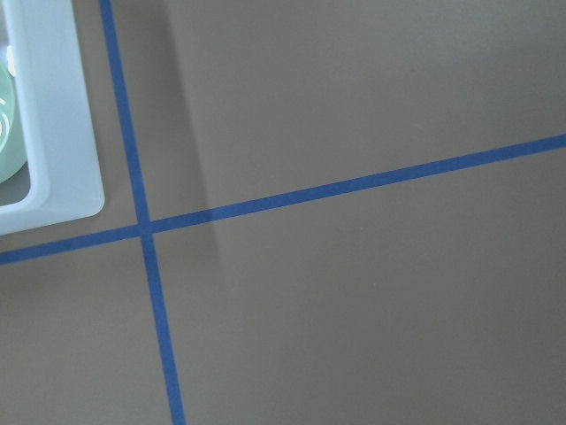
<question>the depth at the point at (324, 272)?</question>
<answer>The camera is 12.7 inches from the point at (324, 272).</answer>
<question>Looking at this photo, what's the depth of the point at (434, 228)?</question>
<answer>12.7 inches.</answer>
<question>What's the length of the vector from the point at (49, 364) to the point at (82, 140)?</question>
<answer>Roughly 7.0 inches in a straight line.</answer>
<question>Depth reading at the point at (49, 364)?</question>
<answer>Estimated at 12.7 inches.</answer>
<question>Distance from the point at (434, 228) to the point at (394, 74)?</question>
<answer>I get 5.1 inches.</answer>
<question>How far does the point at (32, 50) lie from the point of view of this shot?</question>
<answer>9.9 inches.</answer>
